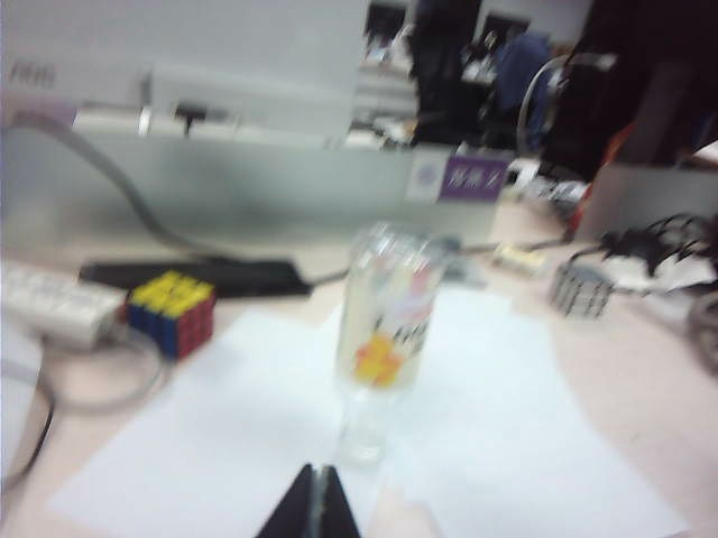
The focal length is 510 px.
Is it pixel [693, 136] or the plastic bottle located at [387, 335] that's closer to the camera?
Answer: plastic bottle located at [387, 335]
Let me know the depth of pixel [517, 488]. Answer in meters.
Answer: 0.426
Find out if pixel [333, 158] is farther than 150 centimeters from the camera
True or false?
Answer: false
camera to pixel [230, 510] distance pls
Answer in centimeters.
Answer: 36.2
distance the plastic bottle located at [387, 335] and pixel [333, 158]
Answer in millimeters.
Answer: 440
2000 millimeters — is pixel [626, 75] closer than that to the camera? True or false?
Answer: true
